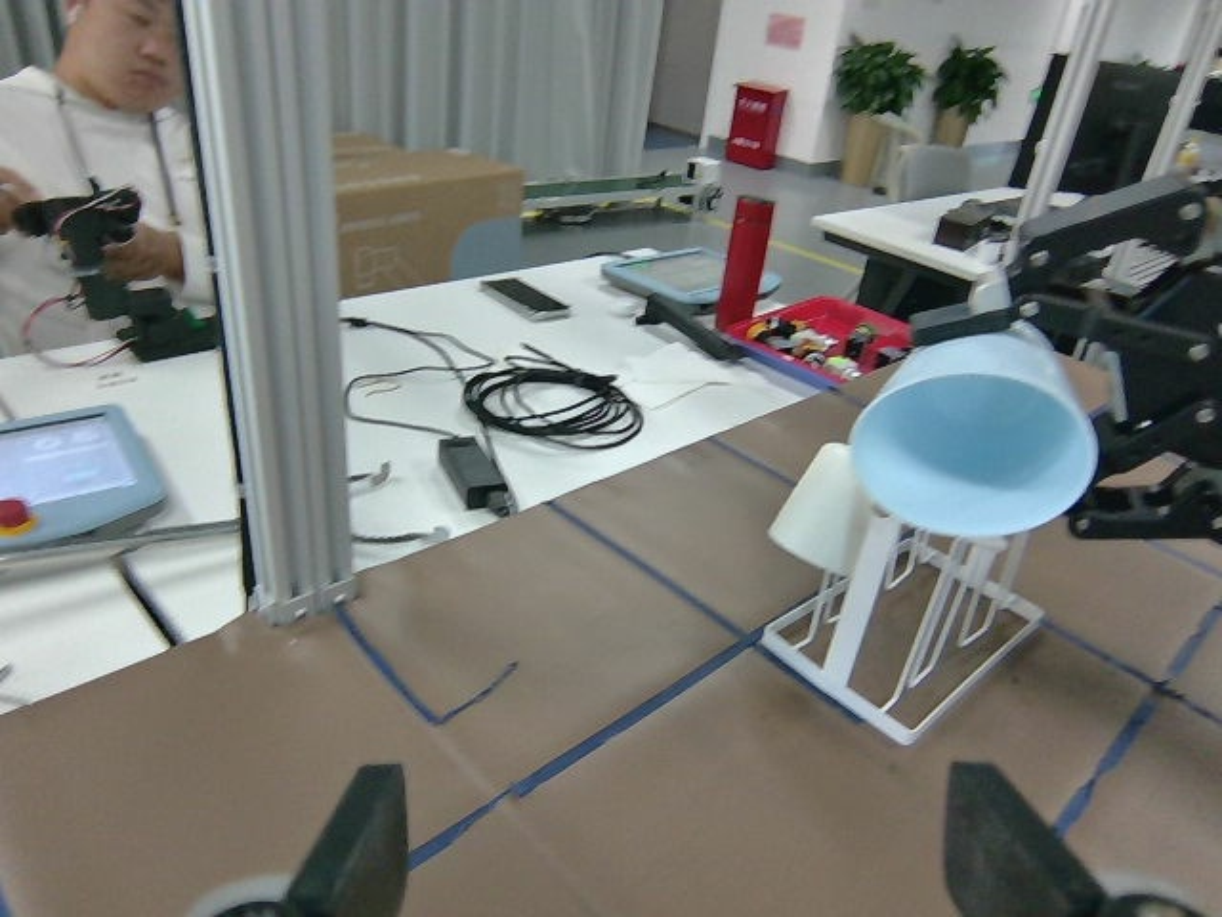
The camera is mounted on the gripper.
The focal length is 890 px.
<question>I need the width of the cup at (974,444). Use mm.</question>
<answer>99</answer>
